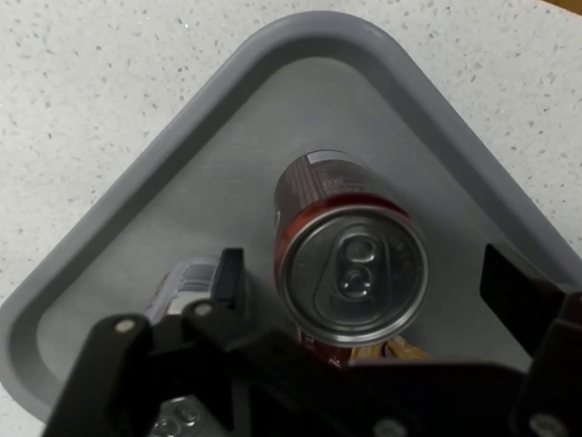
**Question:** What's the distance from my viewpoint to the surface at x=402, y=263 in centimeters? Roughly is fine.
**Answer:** 16 cm

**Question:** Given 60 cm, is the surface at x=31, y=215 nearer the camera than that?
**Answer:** yes

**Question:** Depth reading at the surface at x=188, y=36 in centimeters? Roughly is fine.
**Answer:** 23 cm

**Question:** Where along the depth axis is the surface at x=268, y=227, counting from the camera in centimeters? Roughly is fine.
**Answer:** 26 cm

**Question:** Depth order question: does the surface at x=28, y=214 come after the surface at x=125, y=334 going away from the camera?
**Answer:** yes

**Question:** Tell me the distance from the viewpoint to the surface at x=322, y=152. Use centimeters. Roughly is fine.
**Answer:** 23 cm

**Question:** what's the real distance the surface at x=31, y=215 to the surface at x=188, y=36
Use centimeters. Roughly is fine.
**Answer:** 14 cm

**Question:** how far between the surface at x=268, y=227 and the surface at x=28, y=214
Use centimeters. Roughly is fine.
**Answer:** 14 cm

